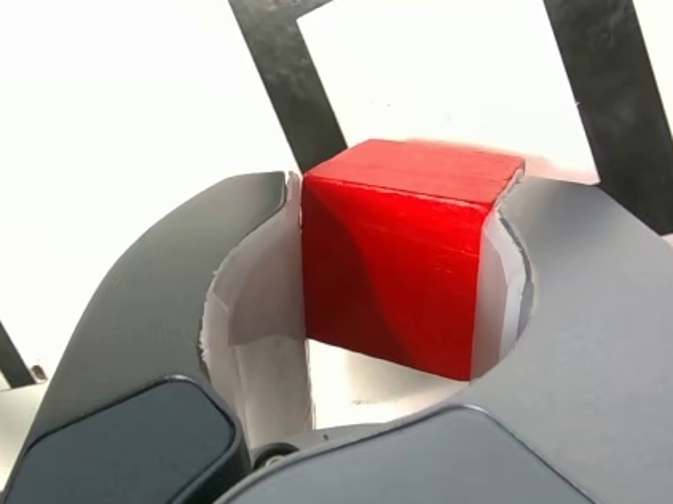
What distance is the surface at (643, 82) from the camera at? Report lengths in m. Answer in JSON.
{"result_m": 0.152}
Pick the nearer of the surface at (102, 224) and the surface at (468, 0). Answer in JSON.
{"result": "surface at (468, 0)"}
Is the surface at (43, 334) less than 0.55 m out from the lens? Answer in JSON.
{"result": true}
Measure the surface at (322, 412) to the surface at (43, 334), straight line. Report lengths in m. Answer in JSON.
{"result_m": 0.130}
